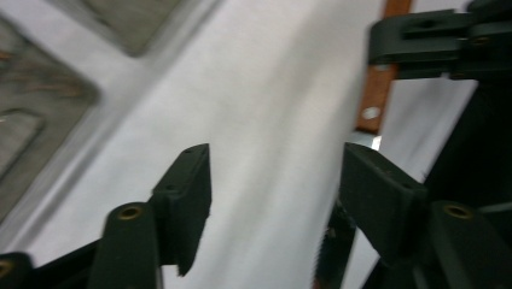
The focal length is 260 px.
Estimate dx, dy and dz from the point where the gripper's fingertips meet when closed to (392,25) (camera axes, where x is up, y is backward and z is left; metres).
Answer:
(0.069, -0.021, -0.061)

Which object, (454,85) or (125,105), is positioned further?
(454,85)

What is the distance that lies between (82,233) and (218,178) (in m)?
0.100

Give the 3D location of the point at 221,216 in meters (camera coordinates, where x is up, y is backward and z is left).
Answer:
(-0.052, -0.190, 0.025)

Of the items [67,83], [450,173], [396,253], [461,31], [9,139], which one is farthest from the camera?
[450,173]

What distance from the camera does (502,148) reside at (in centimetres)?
21.2

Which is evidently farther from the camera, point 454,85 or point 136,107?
point 454,85

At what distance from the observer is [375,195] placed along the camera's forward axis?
7.9 cm

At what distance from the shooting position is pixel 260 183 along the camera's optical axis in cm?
19.5

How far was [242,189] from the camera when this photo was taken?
0.193 metres

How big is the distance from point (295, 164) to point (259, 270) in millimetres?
81

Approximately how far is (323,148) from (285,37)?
3.67 inches

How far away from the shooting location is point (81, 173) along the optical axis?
184mm

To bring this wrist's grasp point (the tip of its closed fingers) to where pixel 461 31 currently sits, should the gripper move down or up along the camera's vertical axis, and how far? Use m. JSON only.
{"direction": "up", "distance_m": 0.061}

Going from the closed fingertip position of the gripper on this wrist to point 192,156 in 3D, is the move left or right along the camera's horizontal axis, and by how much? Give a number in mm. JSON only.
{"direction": "left", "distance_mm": 32}

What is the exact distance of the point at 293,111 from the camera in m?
0.203

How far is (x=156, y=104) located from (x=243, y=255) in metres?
0.128

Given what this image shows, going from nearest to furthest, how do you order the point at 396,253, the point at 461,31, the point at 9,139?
the point at 396,253, the point at 461,31, the point at 9,139

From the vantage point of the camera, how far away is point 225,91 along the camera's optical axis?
0.200 meters

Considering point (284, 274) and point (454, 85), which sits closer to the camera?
point (284, 274)

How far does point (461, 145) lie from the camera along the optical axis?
0.696ft

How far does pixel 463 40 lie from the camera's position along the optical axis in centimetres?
12.4

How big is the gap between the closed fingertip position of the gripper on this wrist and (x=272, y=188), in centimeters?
8.5

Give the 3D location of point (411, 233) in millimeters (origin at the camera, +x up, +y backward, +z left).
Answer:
(-23, -69, -41)

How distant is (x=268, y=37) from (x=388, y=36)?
0.323 feet

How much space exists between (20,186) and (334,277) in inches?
8.01

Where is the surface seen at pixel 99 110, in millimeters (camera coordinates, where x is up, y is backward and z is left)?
(25, -190, 114)
